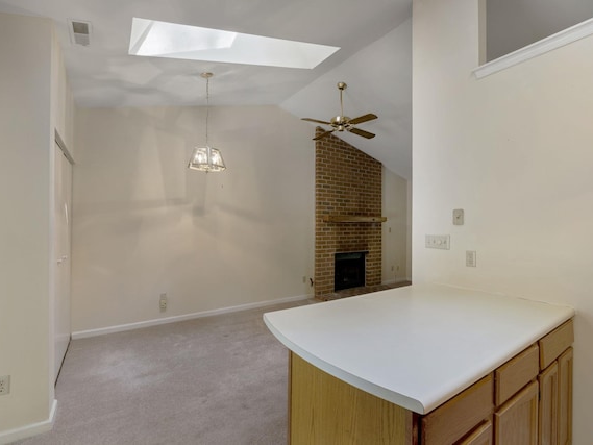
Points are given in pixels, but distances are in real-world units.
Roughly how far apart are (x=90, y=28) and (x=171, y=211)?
2.21m

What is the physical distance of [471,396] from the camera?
880 mm

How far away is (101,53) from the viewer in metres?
2.42

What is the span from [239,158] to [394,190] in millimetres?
3369

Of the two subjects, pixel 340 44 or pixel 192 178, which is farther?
pixel 192 178

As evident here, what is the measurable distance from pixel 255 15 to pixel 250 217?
9.01 ft

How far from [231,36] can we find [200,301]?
10.4 ft

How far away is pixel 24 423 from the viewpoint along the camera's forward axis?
193cm

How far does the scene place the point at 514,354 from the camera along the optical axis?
3.35 ft

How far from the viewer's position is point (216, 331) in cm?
362

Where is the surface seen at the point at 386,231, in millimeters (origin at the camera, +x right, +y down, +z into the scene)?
(1828, 191, 6136)

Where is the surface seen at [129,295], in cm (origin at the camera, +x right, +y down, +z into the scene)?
(-199, 87, 373)

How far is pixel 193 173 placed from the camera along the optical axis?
408cm

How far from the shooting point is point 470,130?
1928 millimetres

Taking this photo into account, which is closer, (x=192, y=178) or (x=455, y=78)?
(x=455, y=78)

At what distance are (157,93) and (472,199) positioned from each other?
3301 mm

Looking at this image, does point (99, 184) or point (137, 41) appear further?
point (99, 184)

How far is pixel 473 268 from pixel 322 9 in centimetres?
212

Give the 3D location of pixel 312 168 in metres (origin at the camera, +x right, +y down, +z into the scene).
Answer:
(0.27, -0.91, 5.11)

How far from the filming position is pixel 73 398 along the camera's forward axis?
2310mm

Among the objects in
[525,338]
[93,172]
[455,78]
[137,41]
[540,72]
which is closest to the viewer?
[525,338]

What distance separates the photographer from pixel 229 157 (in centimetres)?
437

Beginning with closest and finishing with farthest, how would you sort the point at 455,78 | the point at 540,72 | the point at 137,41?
the point at 540,72, the point at 455,78, the point at 137,41
